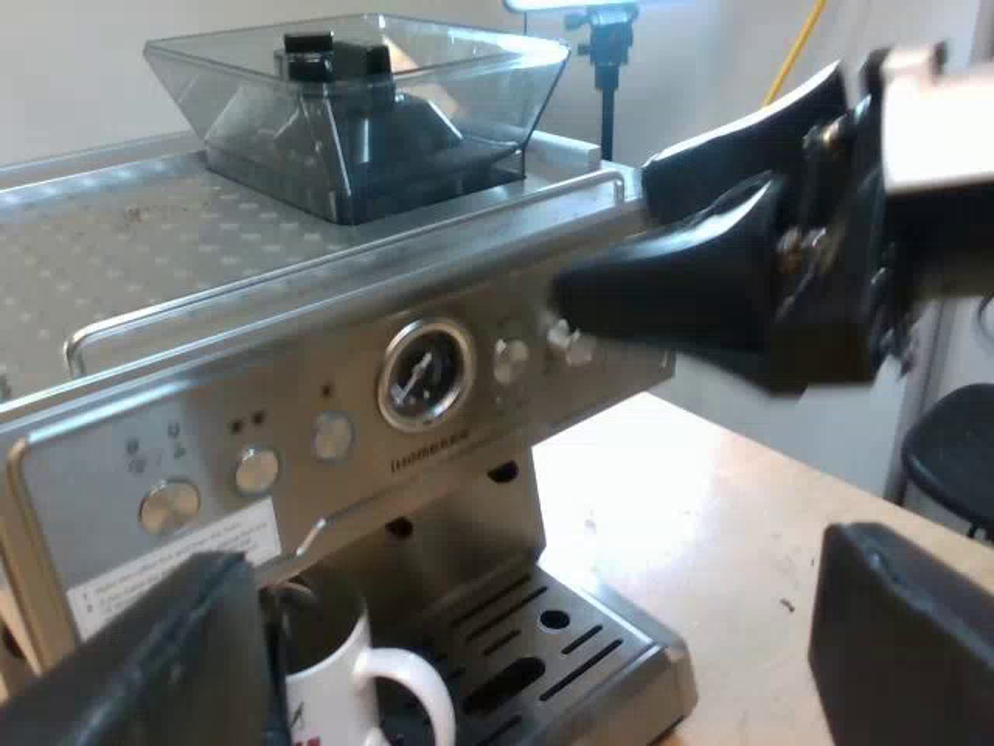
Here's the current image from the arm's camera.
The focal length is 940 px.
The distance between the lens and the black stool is 1145 mm.
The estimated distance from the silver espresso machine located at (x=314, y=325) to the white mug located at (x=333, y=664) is 169 mm.
